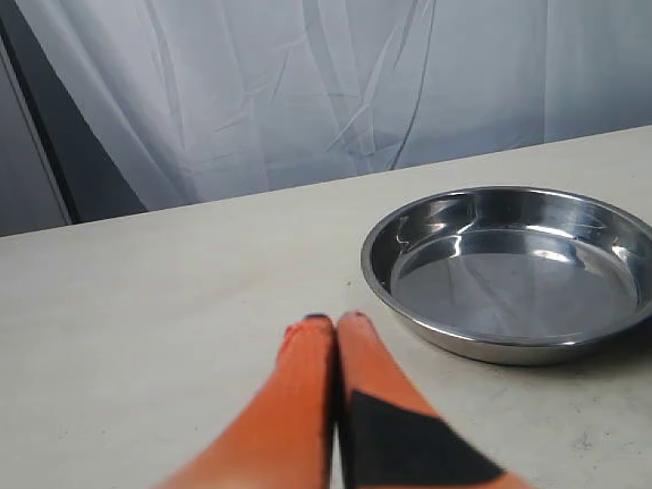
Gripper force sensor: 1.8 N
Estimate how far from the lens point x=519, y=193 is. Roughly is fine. 54 cm
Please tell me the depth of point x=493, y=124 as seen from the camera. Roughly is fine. 79 cm
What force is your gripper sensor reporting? 1.8 N
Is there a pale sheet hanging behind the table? Yes, a pale sheet hangs behind the table.
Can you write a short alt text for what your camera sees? An orange and black gripper points toward a light tabletop with a shiny round metal pan on the right.
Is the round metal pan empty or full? The round metal pan is empty.
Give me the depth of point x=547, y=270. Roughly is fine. 50 cm
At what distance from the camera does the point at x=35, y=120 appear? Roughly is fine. 77 cm
